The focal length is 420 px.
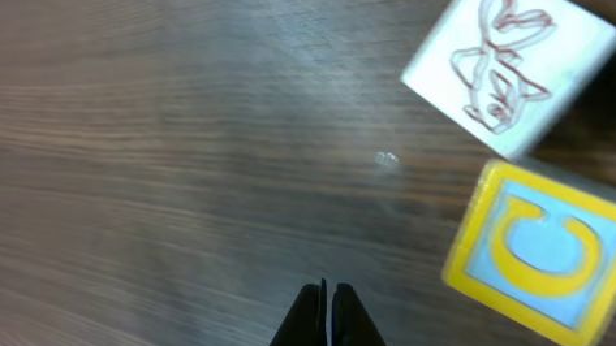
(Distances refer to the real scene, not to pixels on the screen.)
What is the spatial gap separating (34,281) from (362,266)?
0.216 m

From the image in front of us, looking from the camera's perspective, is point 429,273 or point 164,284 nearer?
point 429,273

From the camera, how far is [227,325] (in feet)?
0.562

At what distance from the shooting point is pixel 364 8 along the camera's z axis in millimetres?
127

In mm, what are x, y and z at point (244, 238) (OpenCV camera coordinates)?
(-24, 25, 162)

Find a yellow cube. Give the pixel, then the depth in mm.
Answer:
(548, 256), 79 mm

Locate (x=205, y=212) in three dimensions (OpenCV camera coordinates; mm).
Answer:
(-41, 16, 173)

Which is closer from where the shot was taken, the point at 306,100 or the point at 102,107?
the point at 306,100

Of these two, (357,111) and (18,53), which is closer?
(357,111)

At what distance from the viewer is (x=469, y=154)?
0.114 meters

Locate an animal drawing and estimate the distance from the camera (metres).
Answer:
(511, 56), 0.079 metres

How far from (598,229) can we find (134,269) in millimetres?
187

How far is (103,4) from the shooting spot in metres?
0.197

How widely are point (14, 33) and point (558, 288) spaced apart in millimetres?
292

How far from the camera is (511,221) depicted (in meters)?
0.082

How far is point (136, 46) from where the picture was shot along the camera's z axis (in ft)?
0.614

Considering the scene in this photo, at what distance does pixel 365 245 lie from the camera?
5.29 inches

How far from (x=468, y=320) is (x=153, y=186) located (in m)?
0.137

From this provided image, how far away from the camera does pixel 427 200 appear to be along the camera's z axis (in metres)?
0.122
